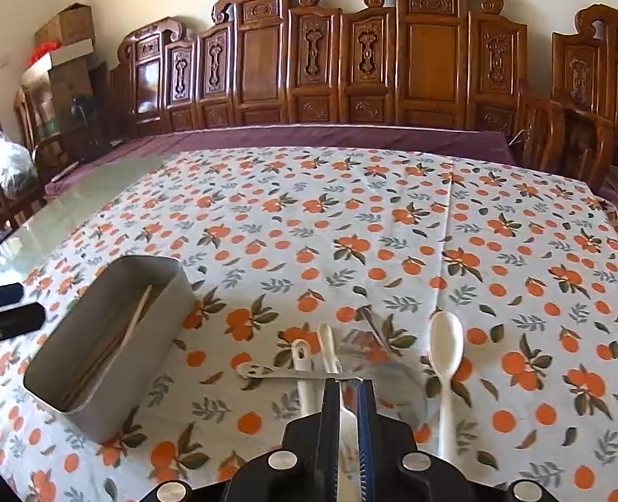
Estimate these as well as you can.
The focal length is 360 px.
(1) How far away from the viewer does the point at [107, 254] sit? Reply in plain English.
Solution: Roughly 53.8 cm.
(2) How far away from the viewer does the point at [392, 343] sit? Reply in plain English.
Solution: Roughly 31.8 cm.
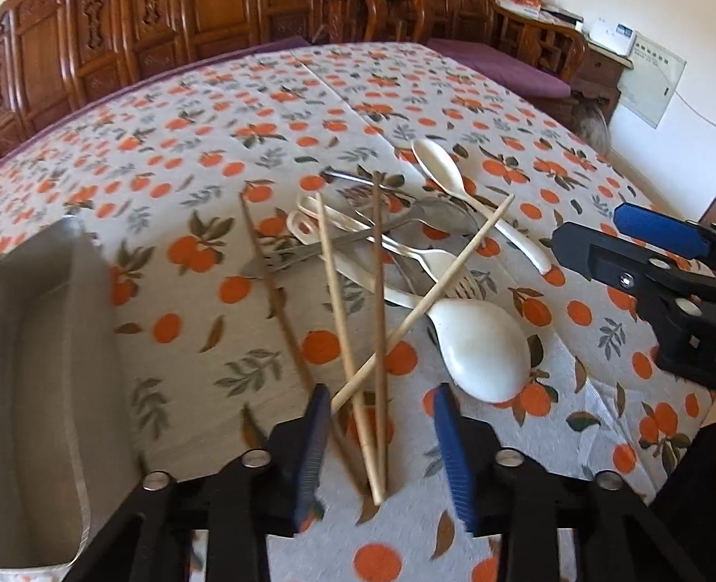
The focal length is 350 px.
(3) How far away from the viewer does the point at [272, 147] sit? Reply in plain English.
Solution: Roughly 30.6 cm.
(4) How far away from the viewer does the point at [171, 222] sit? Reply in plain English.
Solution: Roughly 24.2 cm.
